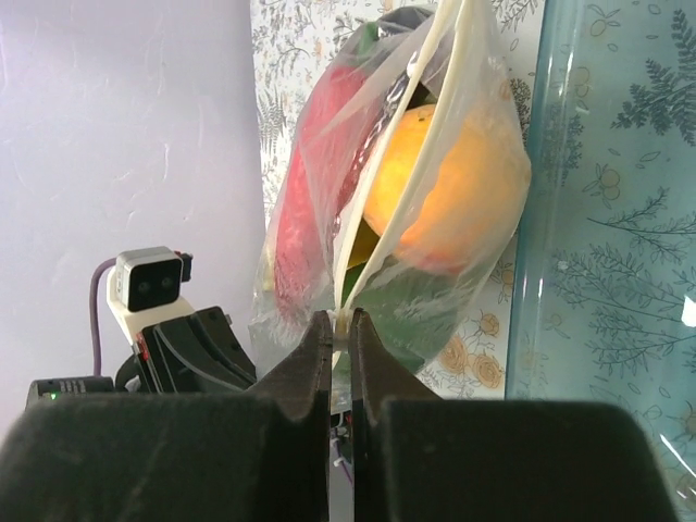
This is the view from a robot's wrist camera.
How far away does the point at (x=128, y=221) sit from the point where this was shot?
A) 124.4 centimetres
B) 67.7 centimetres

B

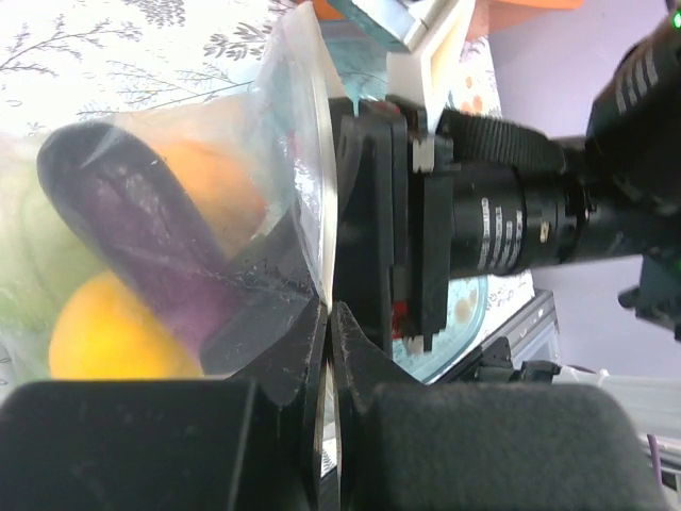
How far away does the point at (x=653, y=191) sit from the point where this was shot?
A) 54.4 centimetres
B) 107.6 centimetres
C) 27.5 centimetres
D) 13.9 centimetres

D

